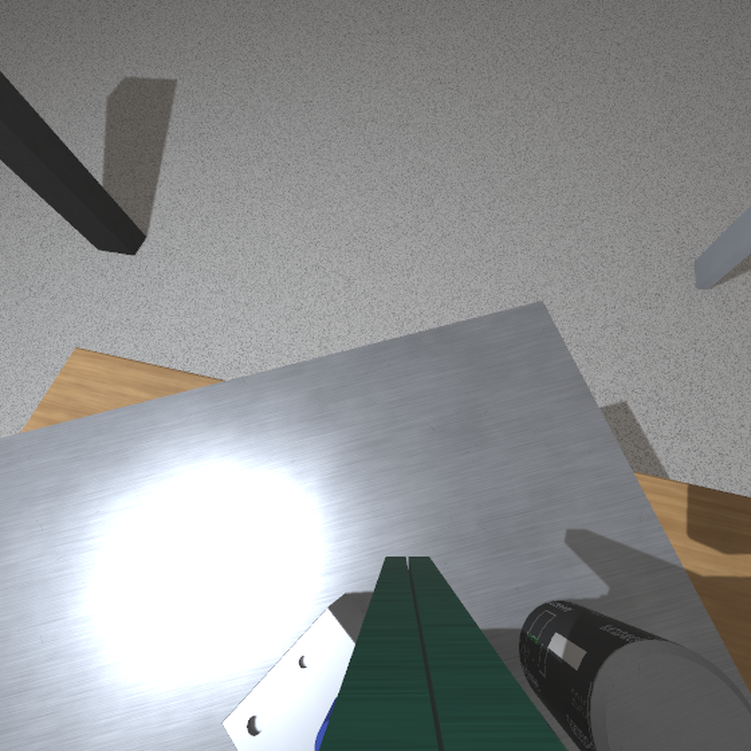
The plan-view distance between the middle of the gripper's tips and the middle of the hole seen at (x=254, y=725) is 12.3 cm.
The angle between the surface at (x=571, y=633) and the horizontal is 90 deg.
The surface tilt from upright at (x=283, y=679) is 90 deg.
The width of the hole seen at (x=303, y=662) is 0.6 cm.
